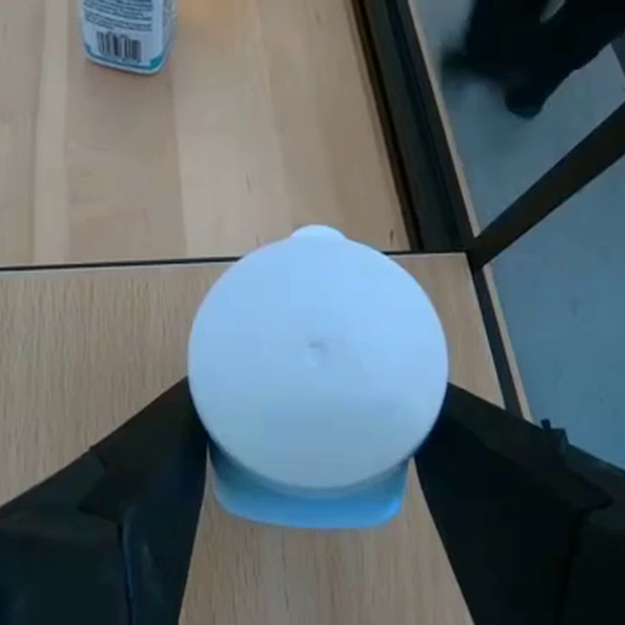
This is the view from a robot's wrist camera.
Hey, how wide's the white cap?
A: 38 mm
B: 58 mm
A
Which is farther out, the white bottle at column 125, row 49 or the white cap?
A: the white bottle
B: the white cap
A
